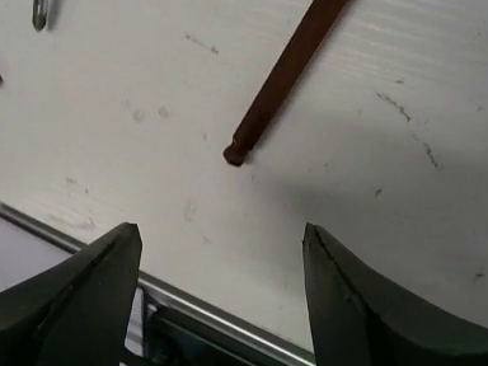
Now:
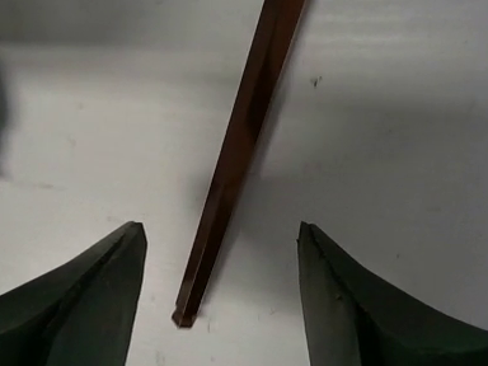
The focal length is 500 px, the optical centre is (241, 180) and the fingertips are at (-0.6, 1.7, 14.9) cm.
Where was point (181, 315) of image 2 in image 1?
[233, 151]
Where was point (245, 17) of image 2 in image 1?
out of view
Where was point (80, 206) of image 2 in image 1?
[161, 20]
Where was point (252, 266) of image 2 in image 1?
[318, 115]
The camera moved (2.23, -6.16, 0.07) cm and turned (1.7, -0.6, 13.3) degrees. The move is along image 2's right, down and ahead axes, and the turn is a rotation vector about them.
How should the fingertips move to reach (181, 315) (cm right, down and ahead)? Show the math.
In image 1: (233, 151)
Lens distortion: small
With the camera's turn undone = (233, 151) rotated by (-1.7, 0.6, -13.3) degrees = (233, 168)
Parallax in y = 168 - 315 = -147 px
Pixels from centre = 168 - 180 = -12 px
Depth = (focal length * move down - pixels from centre * move ahead) / parallax = (500 * (-6.16) - (-12) * 0.07) / (-147) = (-3080 - (-0.84)) / (-147) = -3079.16 / (-147) = 20.9 cm
Right of the camera = (x - centre x) * depth / focal length = (181 - 241) * 20.9 / 500 = -2.5 cm
Down from the camera = (y - centre y) * depth / focal length = (315 - 180) * 20.9 / 500 = 5.6 cm
From the fingertips = (right, down, depth) - fingertips = (-2.5, 5.6, 20.9) - (-0.6, 1.7, 14.9) = (-1.9, 3.9, 6.0) cm
Between the fingers? no
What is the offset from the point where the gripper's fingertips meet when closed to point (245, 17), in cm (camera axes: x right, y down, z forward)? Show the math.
In image 1: out of view, so can't triangulate
Estimated depth: about 13.8 cm
Right of the camera = (x - centre x) * depth / focal length = (245 - 241) * 13.8 / 500 = 0.1 cm
Down from the camera = (y - centre y) * depth / focal length = (17 - 180) * 13.8 / 500 = -4.5 cm
From the fingertips = (right, down, depth) - fingertips = (0.1, -4.5, 13.8) - (-0.6, 1.7, 14.9) = (0.7, -6.2, -1.1) cm
Between the fingers? no
